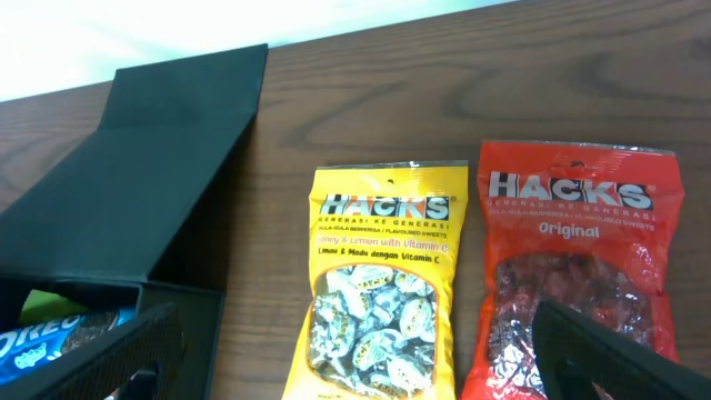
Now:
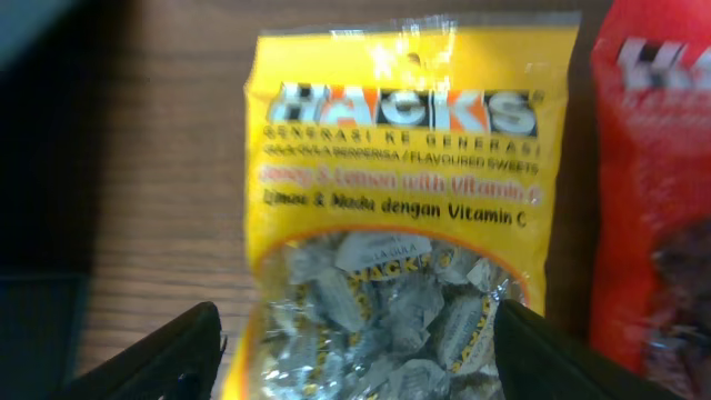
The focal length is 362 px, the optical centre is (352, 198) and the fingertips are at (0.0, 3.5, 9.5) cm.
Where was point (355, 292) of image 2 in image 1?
[359, 295]
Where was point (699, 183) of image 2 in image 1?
[512, 241]
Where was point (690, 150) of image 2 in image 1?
[510, 226]
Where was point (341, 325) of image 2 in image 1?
[353, 312]
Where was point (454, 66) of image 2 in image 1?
[411, 185]
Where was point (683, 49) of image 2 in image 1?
[518, 176]
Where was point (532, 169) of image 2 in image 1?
[444, 236]
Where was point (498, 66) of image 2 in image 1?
[431, 185]
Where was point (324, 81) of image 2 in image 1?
[348, 193]
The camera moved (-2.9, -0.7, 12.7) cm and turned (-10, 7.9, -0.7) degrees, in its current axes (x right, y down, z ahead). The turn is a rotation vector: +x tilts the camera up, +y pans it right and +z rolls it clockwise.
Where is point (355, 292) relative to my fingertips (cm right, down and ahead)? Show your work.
Match in image 1: (359, 295)
Lens distortion: small
Without the rotation = (359, 295) rotated by (10, -7.9, 0.7) degrees = (309, 230)
Disparity in y = 230 - 292 = -62 px
Pixels from centre = 230 - 198 = 32 px
Depth = (focal length × move down - pixels from centre × move ahead) / disparity = (362 × (-0.7) - 32 × 12.7) / (-62) = (-253.4 - 406.4) / (-62) = -659.8 / (-62) = 10.6 cm
Right of the camera = (x - centre x) × depth / focal length = (355 - 352) × 10.6 / 362 = 0.1 cm
Down from the camera = (y - centre y) × depth / focal length = (292 - 198) × 10.6 / 362 = 2.8 cm
Offset = (right, down, depth) - fingertips = (0.1, 2.8, 10.6) - (0.0, 3.5, 9.5) = (0.1, -0.7, 1.1) cm
Between the fingers? maybe
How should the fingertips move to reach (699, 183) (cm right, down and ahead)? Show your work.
Match in image 1: (512, 241)
Lens distortion: small
Without the rotation = (512, 241) rotated by (10, -7.9, 0.7) degrees = (455, 179)
Disparity in x = 455 - 699 = -244 px
Pixels from centre = 455 - 352 = 103 px
Depth = (focal length × move right - pixels from centre × move ahead) / disparity = (362 × (-2.9) - 103 × 12.7) / (-244) = (-1049.8 - 1308.1) / (-244) = -2357.9 / (-244) = 9.7 cm
Right of the camera = (x - centre x) × depth / focal length = (699 - 352) × 9.7 / 362 = 9.3 cm
Down from the camera = (y - centre y) × depth / focal length = (183 - 198) × 9.7 / 362 = -0.4 cm
Offset = (right, down, depth) - fingertips = (9.3, -0.4, 9.7) - (0.0, 3.5, 9.5) = (9.3, -3.9, 0.2) cm
Between the fingers? no
